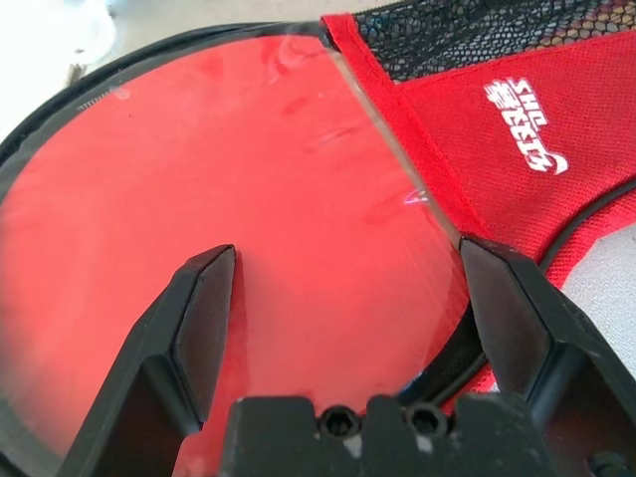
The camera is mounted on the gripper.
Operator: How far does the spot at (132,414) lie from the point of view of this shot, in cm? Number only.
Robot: 7.0
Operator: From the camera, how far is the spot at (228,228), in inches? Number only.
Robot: 5.5
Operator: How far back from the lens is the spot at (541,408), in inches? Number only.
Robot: 3.1
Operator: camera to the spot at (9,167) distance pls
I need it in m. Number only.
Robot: 0.147
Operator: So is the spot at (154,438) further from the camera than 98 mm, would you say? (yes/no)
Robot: No
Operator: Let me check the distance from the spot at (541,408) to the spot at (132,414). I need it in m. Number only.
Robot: 0.080
